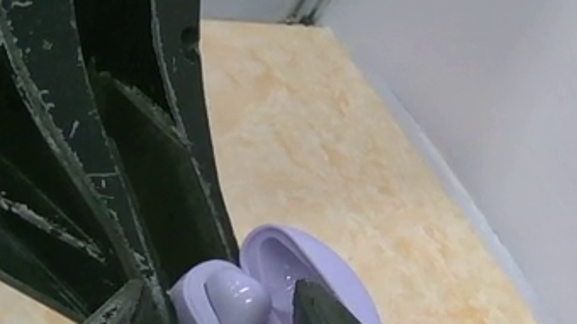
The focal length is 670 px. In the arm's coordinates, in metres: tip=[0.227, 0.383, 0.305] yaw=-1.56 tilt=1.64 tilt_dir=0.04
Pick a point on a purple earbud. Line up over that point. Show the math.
Purple earbud: pixel (235, 309)
Spot straight below the gripper: (226, 295)
Gap right in the image: about 0.003 m
Gap up in the image: about -0.003 m
Image right, in the arm's axes = (cos(yaw), sin(yaw)) = (cos(-1.56), sin(-1.56)) = (0.011, -1.000)
Image up, in the arm's axes = (-sin(yaw), cos(yaw)) = (1.000, 0.011)
Move = gap right * image right + gap up * image up = 0.003 * (0.011, -1.000) + (-0.003) * (1.000, 0.011) = (-0.003, -0.003) m
Target = tip + move = (0.227, 0.383) + (-0.003, -0.003) = (0.224, 0.380) m
Length of the move = sqrt((-0.003)^2 + (-0.003)^2) = 0.004 m
Lined up already (within 0.02 m)? 0.004 < 0.02, so yes
